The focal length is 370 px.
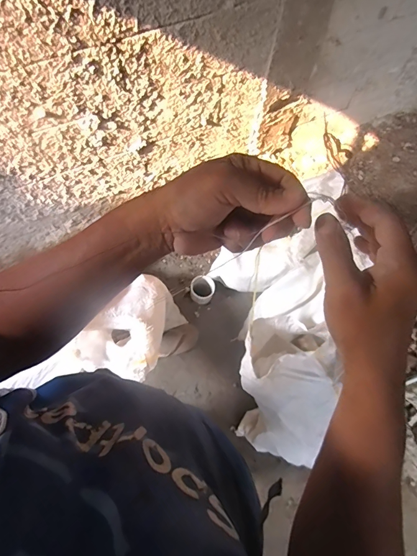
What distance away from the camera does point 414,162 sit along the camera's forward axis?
5.469 ft

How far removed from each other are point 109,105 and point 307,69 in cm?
66.2

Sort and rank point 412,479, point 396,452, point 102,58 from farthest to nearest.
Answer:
1. point 412,479
2. point 102,58
3. point 396,452

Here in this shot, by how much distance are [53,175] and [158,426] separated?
3.616 ft

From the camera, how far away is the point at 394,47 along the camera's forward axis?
129.7cm

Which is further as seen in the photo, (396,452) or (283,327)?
(283,327)

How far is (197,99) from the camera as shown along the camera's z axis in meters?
1.160

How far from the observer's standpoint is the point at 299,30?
1.059 m

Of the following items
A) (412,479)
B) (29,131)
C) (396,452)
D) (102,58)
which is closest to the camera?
(396,452)

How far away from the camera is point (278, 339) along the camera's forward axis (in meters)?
1.158

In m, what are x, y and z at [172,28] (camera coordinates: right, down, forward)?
(-0.088, -0.606, 0.910)

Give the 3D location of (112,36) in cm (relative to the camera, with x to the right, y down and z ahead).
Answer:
(-22.7, -56.6, 87.5)

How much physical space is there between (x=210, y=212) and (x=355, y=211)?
0.381ft

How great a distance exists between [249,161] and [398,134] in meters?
1.743

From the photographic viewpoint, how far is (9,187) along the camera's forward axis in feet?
3.817

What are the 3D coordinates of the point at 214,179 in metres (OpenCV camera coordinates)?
(0.004, -0.073, 0.272)

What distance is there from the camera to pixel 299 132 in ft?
5.410

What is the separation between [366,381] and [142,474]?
175mm

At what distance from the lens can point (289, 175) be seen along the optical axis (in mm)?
290

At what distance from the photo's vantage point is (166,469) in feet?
0.915

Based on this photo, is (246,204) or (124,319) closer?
(246,204)

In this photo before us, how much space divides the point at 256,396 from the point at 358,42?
1.157m
